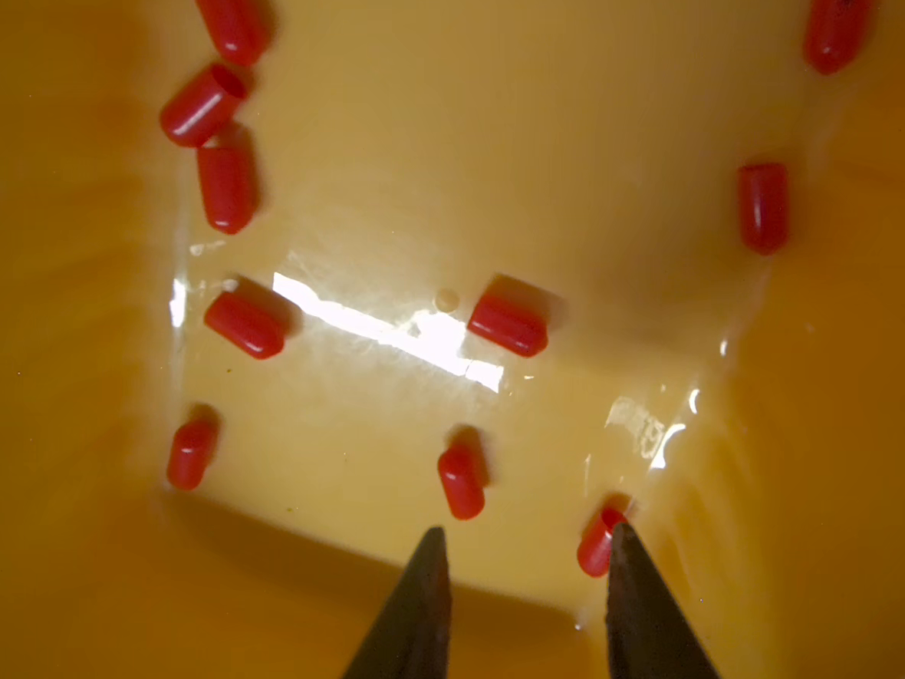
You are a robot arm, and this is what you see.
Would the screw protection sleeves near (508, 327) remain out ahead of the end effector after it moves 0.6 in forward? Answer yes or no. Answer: yes
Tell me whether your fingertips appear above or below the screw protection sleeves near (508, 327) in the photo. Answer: The fingertips appear below the screw protection sleeves near (508, 327) in the photo.
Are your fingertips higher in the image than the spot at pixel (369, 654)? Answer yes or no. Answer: Yes.
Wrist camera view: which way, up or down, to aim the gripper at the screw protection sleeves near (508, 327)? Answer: Looks like up.
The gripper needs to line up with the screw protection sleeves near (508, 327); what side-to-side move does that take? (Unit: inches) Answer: Should be 0.2 in to the left.
